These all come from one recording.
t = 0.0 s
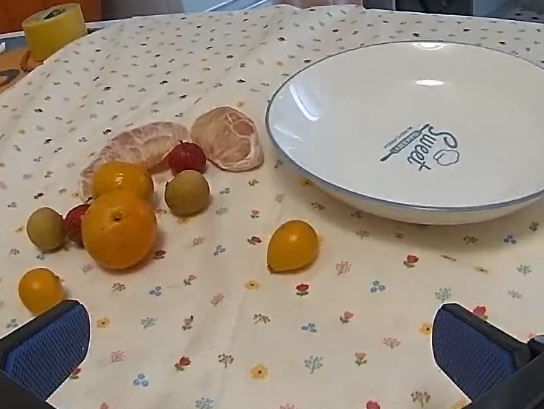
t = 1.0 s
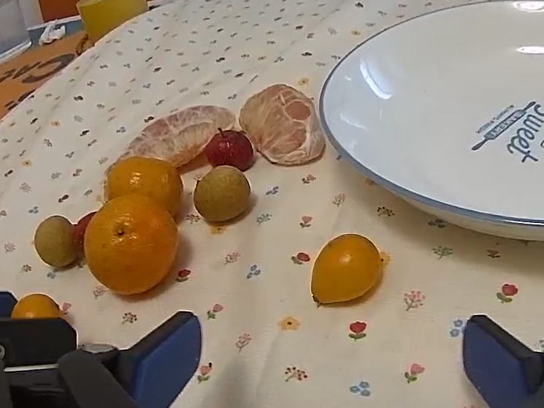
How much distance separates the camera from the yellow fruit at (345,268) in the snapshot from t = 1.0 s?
200 mm.

